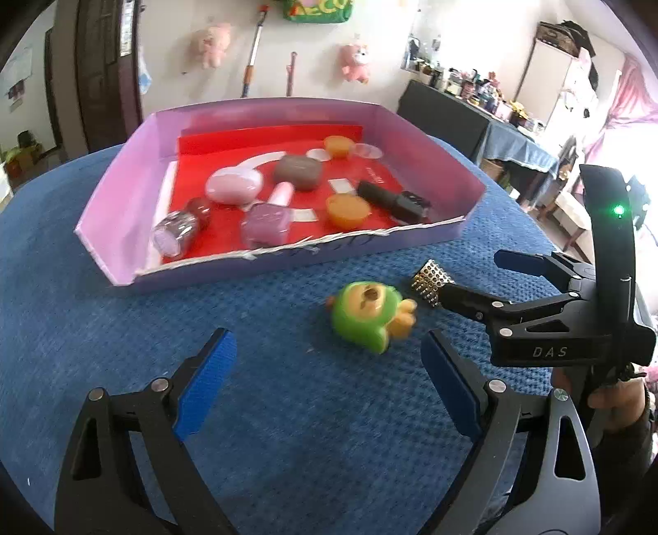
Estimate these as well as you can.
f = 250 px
Tell me the distance between the point at (476, 324) and the point at (223, 228). (in mm) Answer in JSON.

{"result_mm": 222}

please estimate depth for the point at (334, 280)
(in mm) Answer in JSON.

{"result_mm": 184}

Estimate depth: the point at (176, 296). (in mm) Answer in JSON.

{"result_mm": 152}

Which is closest to the camera between the point at (476, 324) and the point at (148, 335)? Answer in JSON.

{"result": "point at (148, 335)"}

At what distance from the camera does the point at (254, 446) appear? (in mm) Answer in JSON.

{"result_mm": 103}

the point at (223, 228) further than 150 mm from cam
Answer in JSON.

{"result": true}

depth of the point at (376, 267)
(in mm) Answer in JSON.

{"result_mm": 198}

What's the distance between the point at (148, 335) and the point at (376, 267)? (in mm) Answer in JSON.

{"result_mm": 175}

